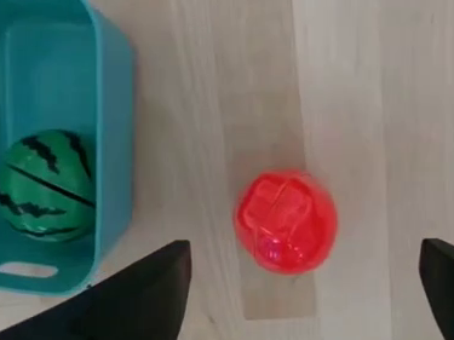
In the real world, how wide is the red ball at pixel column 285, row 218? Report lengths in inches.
Probably around 2.1 in.

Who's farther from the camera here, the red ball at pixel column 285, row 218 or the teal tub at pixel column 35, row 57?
My answer is the teal tub.

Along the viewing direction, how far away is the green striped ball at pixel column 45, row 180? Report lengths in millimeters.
Roughly 191 mm from the viewpoint.

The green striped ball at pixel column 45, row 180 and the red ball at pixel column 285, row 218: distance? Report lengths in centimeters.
Roughly 11.8 cm.

